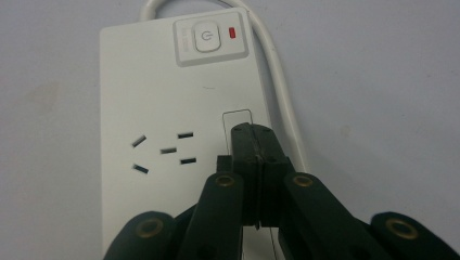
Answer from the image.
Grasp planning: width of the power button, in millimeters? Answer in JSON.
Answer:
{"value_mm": 13}
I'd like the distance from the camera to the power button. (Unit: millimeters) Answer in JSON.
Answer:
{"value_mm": 125}
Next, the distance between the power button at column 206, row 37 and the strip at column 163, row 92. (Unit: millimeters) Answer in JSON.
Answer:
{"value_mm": 37}
